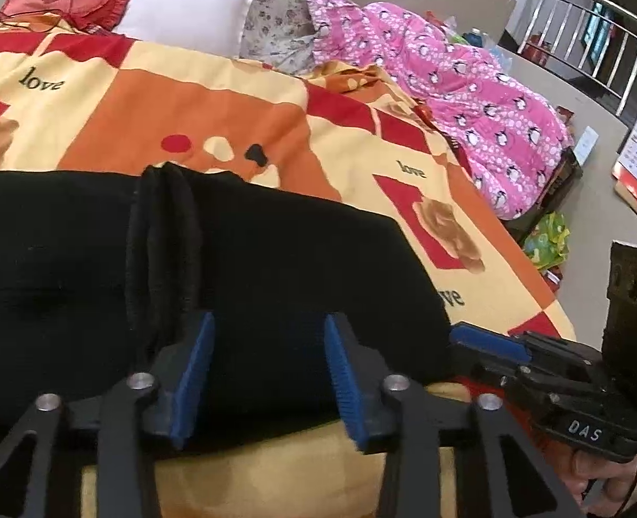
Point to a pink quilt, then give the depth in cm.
458,102, 92.9 centimeters
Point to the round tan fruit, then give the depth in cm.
There isn't a round tan fruit in this view.
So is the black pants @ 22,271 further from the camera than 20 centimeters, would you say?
no
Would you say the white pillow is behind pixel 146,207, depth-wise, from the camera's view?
yes
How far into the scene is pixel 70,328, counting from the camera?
Roughly 9.3 centimeters from the viewpoint.
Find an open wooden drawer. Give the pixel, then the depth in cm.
This image doesn't seem to have an open wooden drawer in it.
